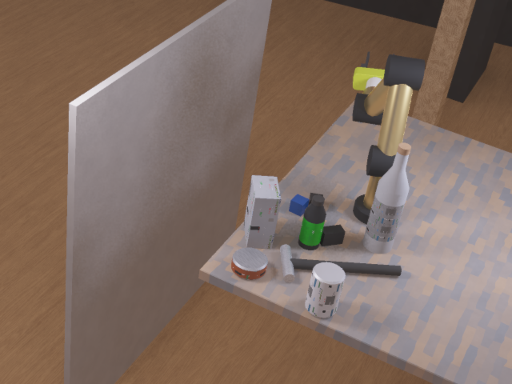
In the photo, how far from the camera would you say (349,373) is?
3033 mm

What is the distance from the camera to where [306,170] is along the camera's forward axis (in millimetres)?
2492

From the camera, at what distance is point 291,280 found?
2087 millimetres

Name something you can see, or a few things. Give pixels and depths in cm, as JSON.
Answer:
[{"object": "block", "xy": [332, 235], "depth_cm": 221.0}, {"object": "can", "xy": [249, 263], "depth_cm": 207.3}]

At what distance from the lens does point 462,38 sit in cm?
415.6

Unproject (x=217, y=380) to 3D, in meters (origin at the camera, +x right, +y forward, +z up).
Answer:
(-0.128, 2.924, -0.623)

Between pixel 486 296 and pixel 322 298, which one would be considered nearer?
pixel 322 298

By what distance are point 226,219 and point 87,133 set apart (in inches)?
48.51

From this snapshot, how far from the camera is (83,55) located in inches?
180.96

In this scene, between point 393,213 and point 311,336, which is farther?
point 311,336

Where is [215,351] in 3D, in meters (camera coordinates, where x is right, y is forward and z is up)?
(-0.138, 3.028, -0.547)

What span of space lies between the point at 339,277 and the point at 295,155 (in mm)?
2170

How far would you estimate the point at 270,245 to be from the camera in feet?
7.138

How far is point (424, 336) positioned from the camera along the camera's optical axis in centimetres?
200.7

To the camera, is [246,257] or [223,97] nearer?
[246,257]

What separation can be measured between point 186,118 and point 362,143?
20.90 inches

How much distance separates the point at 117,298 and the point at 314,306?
2.715 ft

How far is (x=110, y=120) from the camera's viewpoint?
2.167 m
